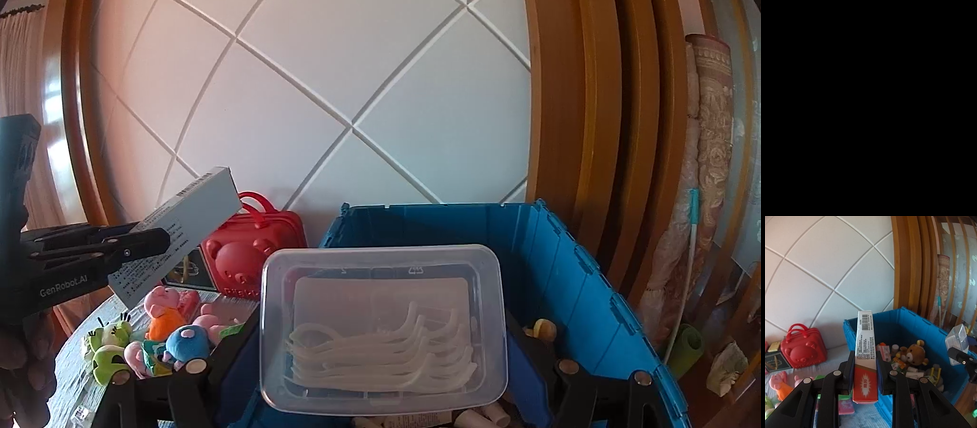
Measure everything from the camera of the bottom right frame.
<question>How far away from the viewer does the red bear case at (804,349) sit?
(A) 0.295 metres
(B) 0.785 metres
(C) 0.181 metres
(D) 0.481 metres</question>
<answer>(D) 0.481 metres</answer>
<question>Hey, which is nearer the camera, the long red-and-white carton at (866,351) or the teddy bear at (912,354)?
(A) the long red-and-white carton
(B) the teddy bear</question>
<answer>(A) the long red-and-white carton</answer>
<question>What is the range offset of the blue crate at (921,328) behind pixel (898,385)?
(A) 0.467 metres
(B) 2.107 metres
(C) 0.992 metres</question>
<answer>(A) 0.467 metres</answer>
<question>What distance separates pixel (806,365) from the camera?
(A) 0.987 metres
(B) 0.537 metres</question>
<answer>(B) 0.537 metres</answer>
<question>Which sits further from the lens, pixel (812,292) or pixel (858,371)?
(A) pixel (858,371)
(B) pixel (812,292)</question>
<answer>(B) pixel (812,292)</answer>
<question>How far is the blue crate at (921,328) from the teddy bear at (912,354)?
(A) 0.109 metres
(B) 0.158 metres</question>
<answer>(B) 0.158 metres</answer>
<question>distance camera pixel (788,294)
(A) 0.453 metres
(B) 0.986 metres</question>
<answer>(A) 0.453 metres</answer>
<question>How far is pixel (898,385) away from the long red-and-white carton at (866,351)?
(A) 0.078 metres
(B) 0.055 metres</question>
<answer>(B) 0.055 metres</answer>
